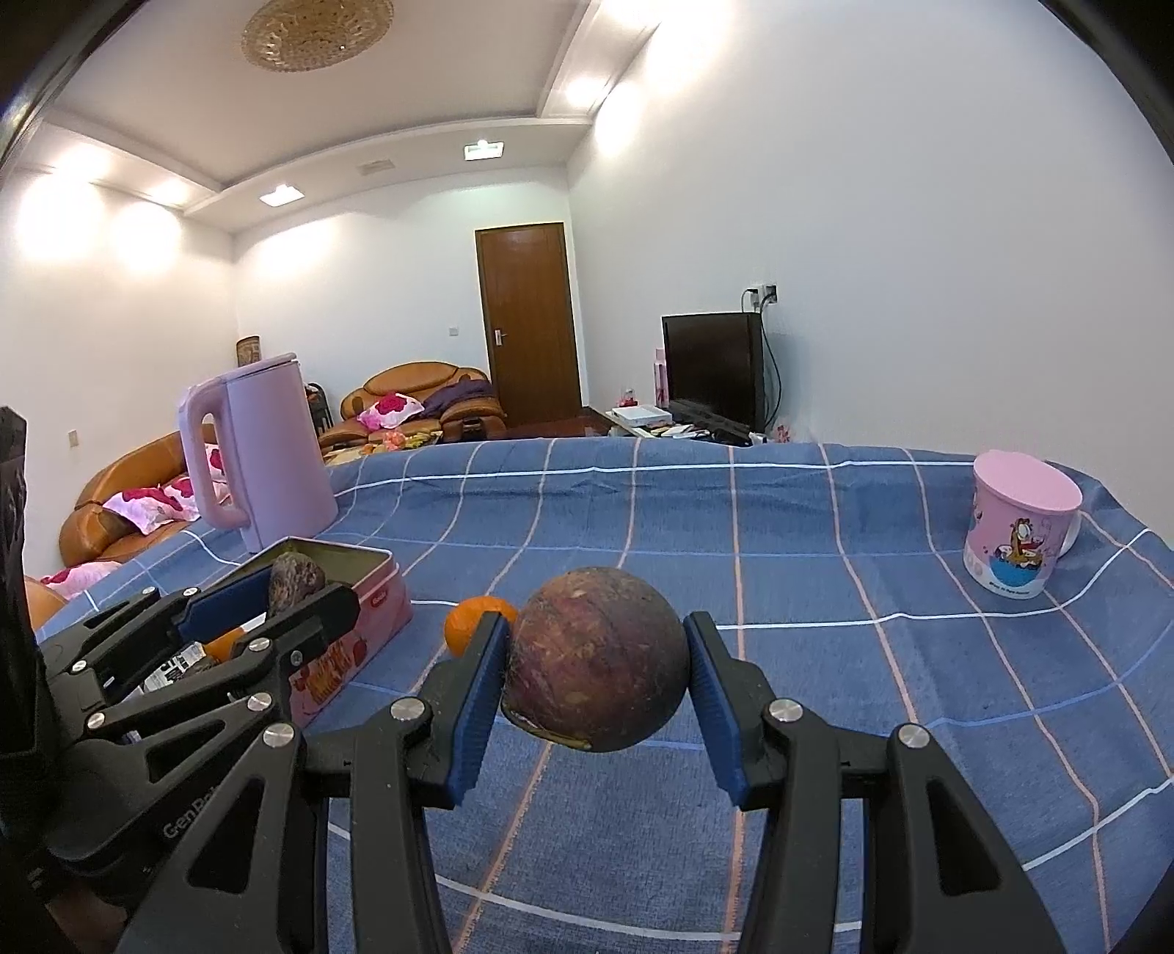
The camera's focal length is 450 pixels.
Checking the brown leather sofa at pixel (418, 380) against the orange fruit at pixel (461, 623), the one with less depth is the orange fruit.
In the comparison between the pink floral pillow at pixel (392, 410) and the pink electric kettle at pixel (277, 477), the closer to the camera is the pink electric kettle.
